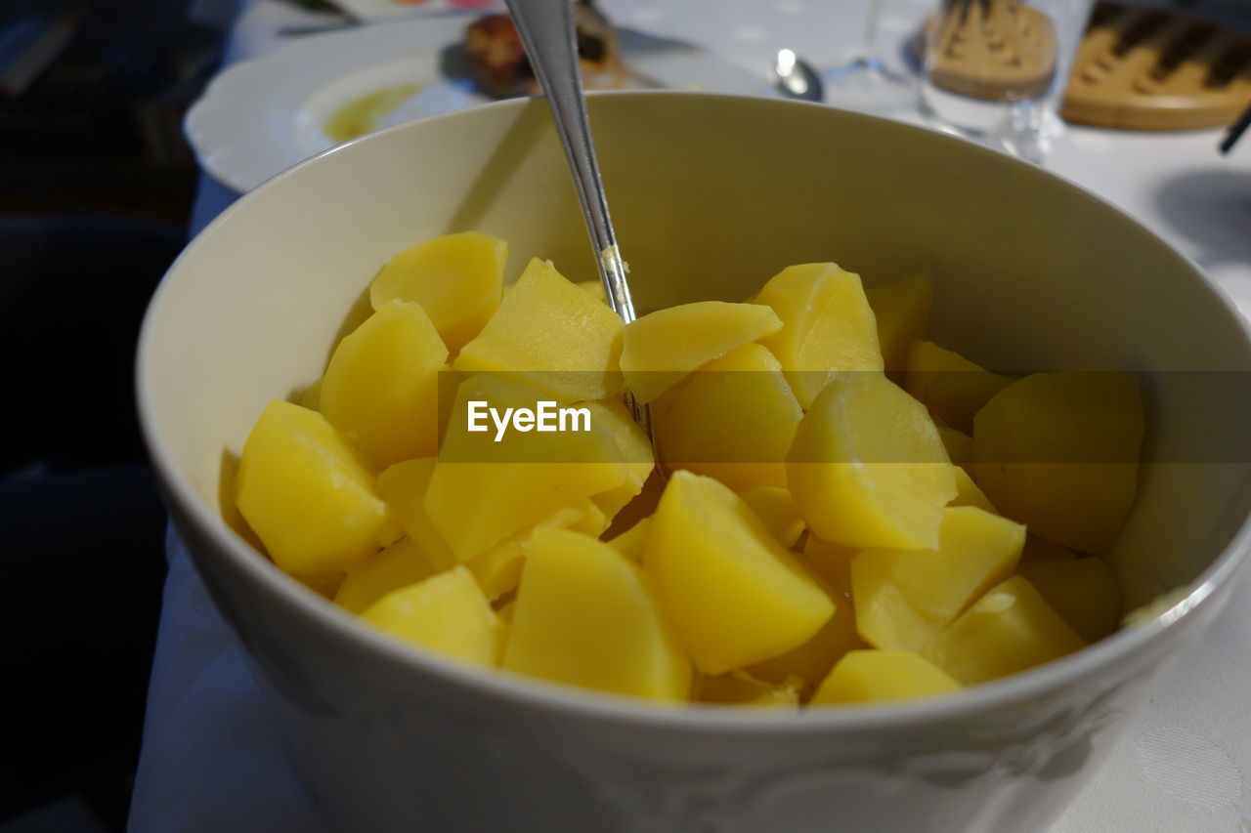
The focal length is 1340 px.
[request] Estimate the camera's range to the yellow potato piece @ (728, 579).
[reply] About 26.4 cm
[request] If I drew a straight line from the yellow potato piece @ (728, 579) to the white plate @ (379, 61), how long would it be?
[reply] About 43.1 cm
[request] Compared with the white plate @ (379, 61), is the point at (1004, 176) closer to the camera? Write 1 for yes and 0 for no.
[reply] 1
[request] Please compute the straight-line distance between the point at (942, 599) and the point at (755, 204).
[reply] About 14.7 cm
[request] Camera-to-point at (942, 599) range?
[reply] About 28.9 cm
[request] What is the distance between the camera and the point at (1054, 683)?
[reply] About 21.5 cm
